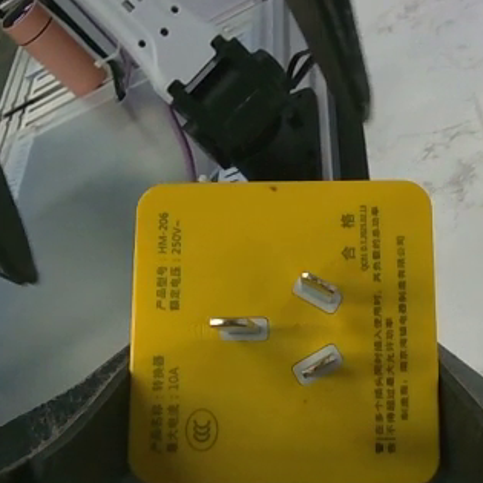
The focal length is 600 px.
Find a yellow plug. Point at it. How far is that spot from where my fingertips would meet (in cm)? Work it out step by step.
Where the fingertips would meet: at (286, 352), depth ~ 14.9 cm
Yellow plug: at (285, 339), depth ~ 11.4 cm
Forward = object depth - fingertip depth = 11.4 - 14.9 = -3.5 cm
Right of the fingertips ~ 0.0 cm
Down from the fingertips ~ -0.7 cm
Distance = sqrt(forward**2 + right**2 + down**2) = sqrt((-3.5)**2 + 0.0**2 + (-0.7)**2) = 3.6 cm
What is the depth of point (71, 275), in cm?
67.5
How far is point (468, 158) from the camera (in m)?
0.483
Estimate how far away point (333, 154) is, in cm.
55.8
